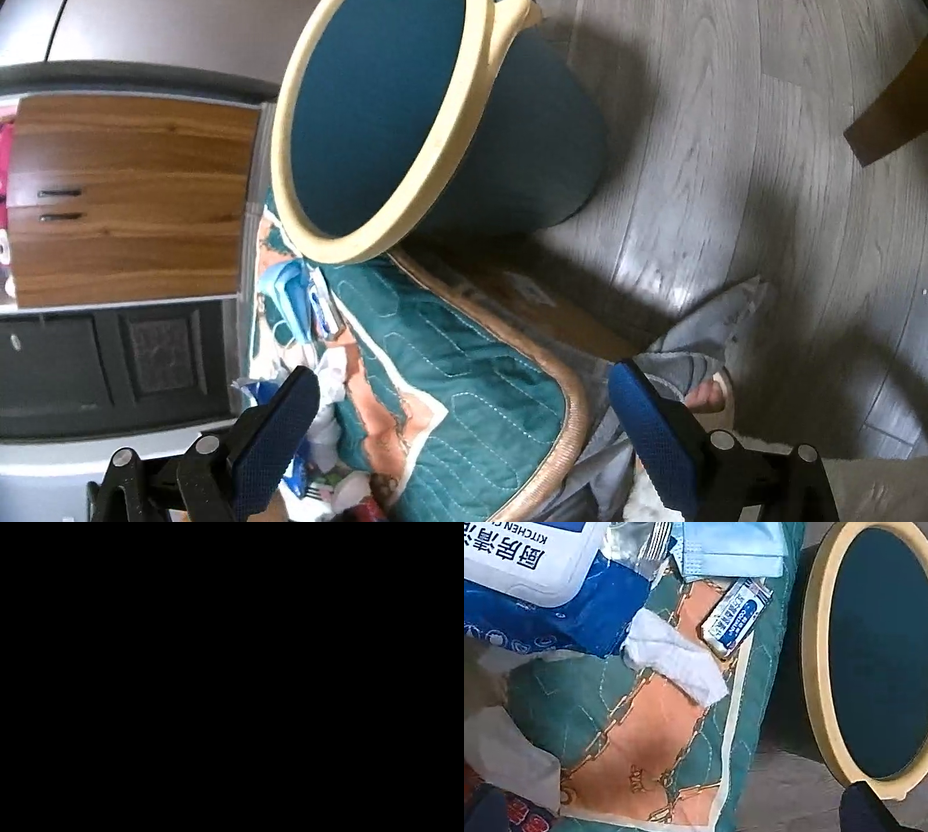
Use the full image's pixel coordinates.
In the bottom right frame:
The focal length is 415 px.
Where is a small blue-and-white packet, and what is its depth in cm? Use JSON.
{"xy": [737, 615], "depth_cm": 27.1}
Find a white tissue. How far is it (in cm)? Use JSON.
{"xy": [678, 659], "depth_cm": 25.1}
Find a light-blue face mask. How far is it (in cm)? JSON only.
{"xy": [733, 539], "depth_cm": 24.9}
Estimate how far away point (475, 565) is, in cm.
16.0
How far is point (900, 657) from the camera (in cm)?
44.2
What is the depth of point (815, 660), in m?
0.27
